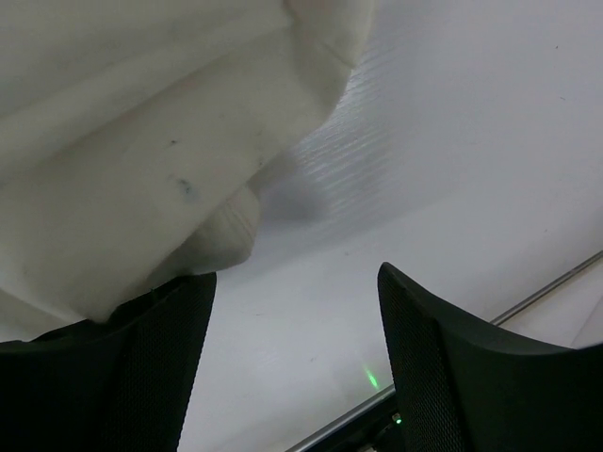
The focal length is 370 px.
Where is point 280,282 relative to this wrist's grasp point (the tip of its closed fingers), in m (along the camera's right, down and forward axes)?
(-0.008, 0.009, 0.025)

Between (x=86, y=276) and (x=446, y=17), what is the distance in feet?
0.476

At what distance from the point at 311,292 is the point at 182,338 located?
0.285ft

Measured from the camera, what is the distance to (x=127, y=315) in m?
0.091

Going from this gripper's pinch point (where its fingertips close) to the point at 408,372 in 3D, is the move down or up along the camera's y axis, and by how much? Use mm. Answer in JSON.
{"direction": "down", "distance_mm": 23}

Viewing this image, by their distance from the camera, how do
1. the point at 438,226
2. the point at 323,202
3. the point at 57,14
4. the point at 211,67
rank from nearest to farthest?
the point at 57,14, the point at 211,67, the point at 323,202, the point at 438,226

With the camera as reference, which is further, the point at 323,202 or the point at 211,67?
the point at 323,202

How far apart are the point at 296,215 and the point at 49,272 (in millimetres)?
86

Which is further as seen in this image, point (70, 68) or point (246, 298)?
point (246, 298)

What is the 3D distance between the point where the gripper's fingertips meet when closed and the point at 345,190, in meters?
0.040

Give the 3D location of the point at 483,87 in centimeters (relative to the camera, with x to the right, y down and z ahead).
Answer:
(7.5, -5.9, 15.8)

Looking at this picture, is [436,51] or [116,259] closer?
[116,259]

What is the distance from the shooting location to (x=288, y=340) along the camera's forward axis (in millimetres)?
208

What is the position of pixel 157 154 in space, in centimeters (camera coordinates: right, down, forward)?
(-4.4, -2.0, 10.6)

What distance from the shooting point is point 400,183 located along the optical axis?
6.73 inches

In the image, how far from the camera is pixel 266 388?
0.750ft

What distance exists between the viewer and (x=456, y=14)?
0.131 metres

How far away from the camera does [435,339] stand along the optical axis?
0.081 meters

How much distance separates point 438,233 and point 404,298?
0.373 feet

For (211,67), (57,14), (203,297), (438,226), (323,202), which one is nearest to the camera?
(57,14)

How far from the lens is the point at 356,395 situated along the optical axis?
0.300 metres

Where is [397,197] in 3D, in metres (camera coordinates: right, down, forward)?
(0.041, -0.012, 0.175)

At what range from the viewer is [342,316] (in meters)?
0.218

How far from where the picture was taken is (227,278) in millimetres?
158

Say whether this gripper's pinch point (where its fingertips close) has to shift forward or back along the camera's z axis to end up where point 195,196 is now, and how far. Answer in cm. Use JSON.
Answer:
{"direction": "back", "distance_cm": 3.6}

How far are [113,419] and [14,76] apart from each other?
0.267ft

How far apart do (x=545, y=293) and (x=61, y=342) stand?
399 millimetres
